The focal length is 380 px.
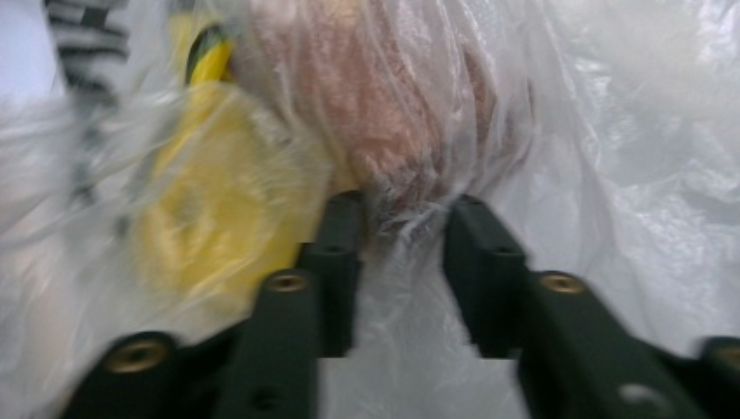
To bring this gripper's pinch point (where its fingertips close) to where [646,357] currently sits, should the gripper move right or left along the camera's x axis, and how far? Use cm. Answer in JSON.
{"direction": "right", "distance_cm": 3.1}

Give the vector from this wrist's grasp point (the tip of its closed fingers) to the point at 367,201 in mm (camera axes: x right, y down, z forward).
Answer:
(-9, -9, 13)

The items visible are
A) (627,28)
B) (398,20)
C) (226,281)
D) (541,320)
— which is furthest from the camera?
(627,28)

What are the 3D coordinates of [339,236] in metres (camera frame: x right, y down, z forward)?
(-0.007, 0.006, 0.087)

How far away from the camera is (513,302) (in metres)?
0.077

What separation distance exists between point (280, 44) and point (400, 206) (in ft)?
0.246

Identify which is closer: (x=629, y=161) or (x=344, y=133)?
(x=344, y=133)

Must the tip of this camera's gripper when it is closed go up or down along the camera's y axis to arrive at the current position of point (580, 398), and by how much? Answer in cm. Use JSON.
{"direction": "down", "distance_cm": 1.9}

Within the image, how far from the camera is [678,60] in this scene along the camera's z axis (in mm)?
184

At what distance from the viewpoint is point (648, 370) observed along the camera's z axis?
51 mm

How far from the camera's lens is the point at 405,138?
12.6 centimetres

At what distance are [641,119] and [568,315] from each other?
0.498 ft

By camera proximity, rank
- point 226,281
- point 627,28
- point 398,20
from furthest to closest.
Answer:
1. point 627,28
2. point 398,20
3. point 226,281

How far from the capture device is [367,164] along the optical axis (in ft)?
0.413

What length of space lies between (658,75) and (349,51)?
0.493 feet

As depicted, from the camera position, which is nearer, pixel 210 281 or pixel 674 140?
pixel 210 281

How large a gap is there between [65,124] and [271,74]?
9.8 cm

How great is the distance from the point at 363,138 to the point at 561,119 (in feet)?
0.318

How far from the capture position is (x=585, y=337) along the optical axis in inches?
2.27

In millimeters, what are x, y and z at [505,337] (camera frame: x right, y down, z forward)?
(28, 26, 77)

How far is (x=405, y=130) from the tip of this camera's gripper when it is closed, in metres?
0.036

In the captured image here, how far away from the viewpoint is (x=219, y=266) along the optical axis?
12.8 cm

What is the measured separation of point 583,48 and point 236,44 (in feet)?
0.527

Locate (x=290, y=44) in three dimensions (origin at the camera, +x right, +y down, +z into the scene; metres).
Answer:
(-0.029, -0.061, 0.140)

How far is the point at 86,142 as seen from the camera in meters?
0.159

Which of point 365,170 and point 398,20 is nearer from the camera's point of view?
point 365,170

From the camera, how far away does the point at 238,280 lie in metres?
0.124
